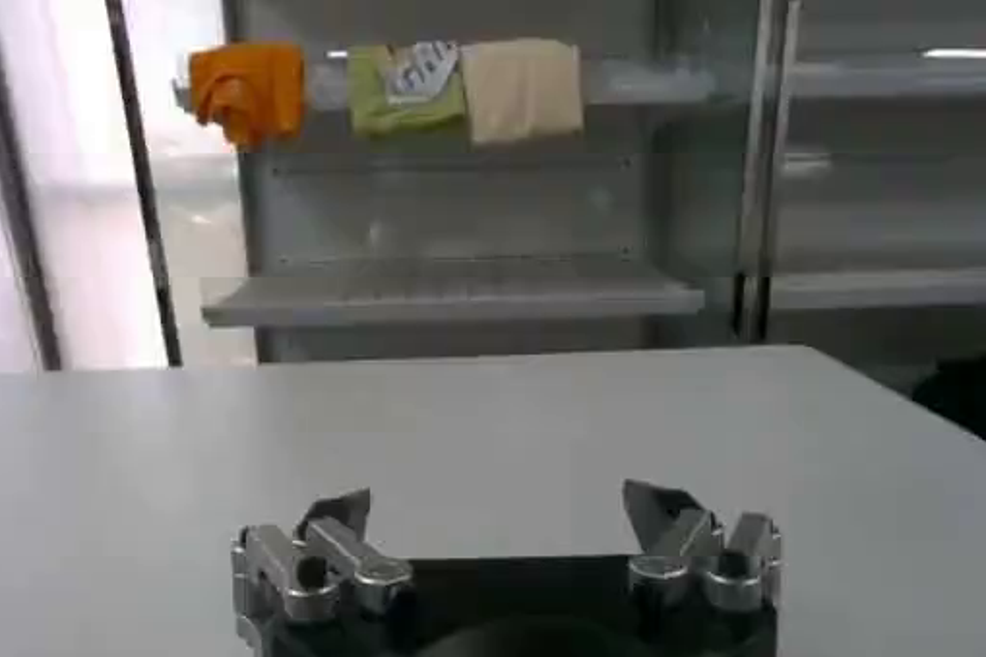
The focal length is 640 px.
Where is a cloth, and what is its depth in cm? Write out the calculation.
Location: (523, 72)
Opposite edges: (466, 95), (580, 84)
Apparent size = sqrt((580 - 466)^2 + (95 - 84)^2) = 115 px
Actual size ≈ 18.9 cm
Depth = focal length * actual size / apparent size = 640 * 18.9 / 115 = 105.2 cm
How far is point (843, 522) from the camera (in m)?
0.333
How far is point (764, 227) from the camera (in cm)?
102.1
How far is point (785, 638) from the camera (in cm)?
25.6
